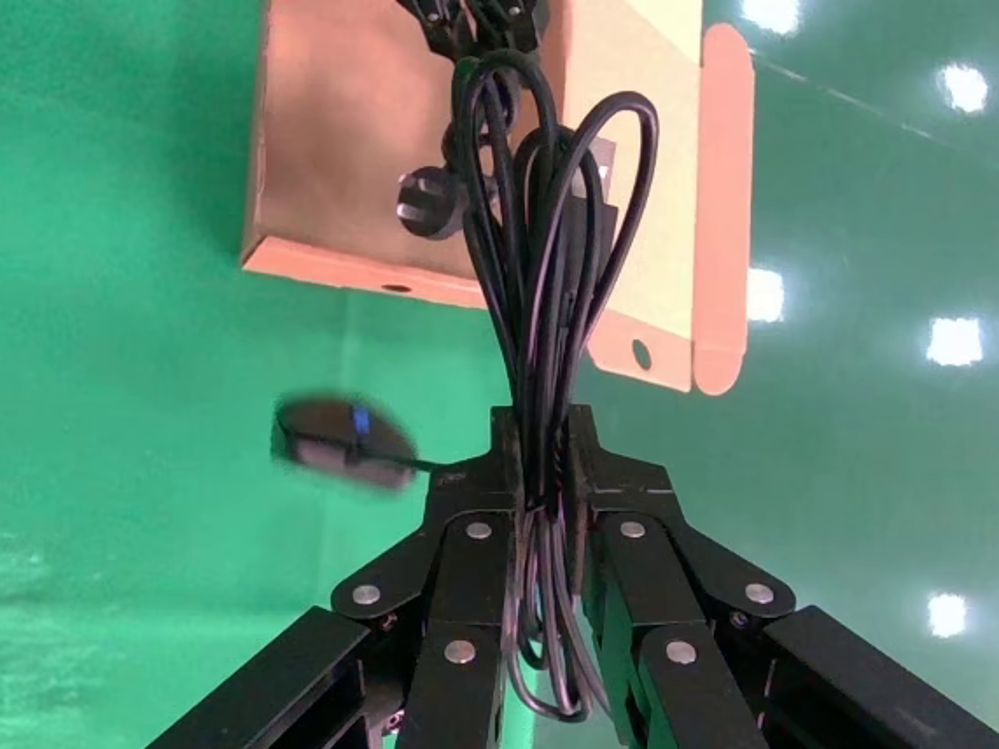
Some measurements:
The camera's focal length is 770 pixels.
Tell me how wide the black mouse near (336, 436) is. I need it in millimeters. A rough figure will do. Digits only.
47
Next: overall length of the black mouse near (336, 436). I need it in millimeters. A rough figure will do. Digits only.
88
Please tell me the depth of the black mouse near (336, 436) as seen from the camera. I need it in millimeters. A rough figure will do. Digits only.
461
